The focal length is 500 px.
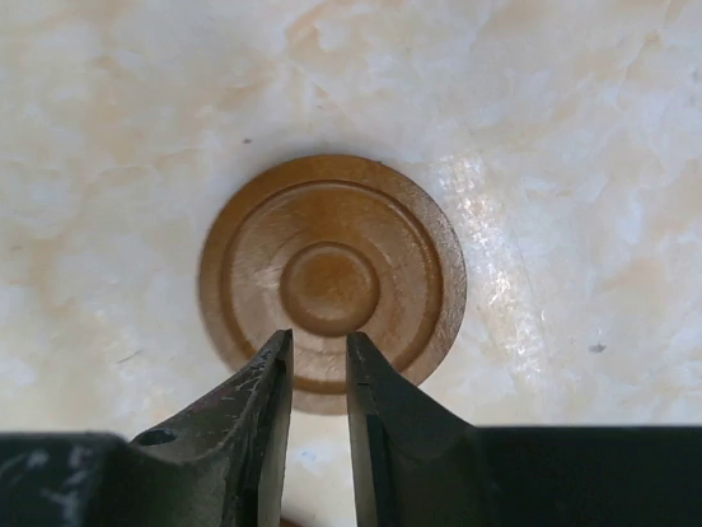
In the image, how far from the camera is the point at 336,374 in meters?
0.212

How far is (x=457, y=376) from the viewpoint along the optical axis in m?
0.223

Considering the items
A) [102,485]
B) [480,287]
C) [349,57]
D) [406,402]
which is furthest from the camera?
[480,287]

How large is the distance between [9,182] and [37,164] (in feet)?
0.049

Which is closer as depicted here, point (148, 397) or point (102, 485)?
point (102, 485)

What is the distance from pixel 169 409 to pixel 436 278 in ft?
0.445

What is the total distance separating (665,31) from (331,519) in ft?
0.831

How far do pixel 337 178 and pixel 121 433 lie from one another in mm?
157

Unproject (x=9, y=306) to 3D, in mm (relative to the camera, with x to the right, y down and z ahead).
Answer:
(-152, 19, 214)

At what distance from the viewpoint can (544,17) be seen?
0.189m

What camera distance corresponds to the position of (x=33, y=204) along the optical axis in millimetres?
204

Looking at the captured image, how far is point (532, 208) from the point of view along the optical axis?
0.675 ft

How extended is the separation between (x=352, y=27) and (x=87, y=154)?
4.64 inches

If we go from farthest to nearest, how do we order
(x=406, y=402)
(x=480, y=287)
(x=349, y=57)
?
1. (x=480, y=287)
2. (x=349, y=57)
3. (x=406, y=402)

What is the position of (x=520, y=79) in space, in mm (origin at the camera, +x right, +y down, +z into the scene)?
(65, -71, 194)

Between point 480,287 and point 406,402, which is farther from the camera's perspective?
point 480,287

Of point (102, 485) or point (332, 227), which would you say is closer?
point (102, 485)

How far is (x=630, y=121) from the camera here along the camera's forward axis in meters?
0.198

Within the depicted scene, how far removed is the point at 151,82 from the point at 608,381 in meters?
0.231

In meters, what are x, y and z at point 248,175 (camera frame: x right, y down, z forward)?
(-0.042, -0.036, 0.202)

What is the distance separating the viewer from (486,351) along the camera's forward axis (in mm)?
221

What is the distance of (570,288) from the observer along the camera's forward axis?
0.702 ft

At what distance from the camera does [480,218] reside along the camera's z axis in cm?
20.6
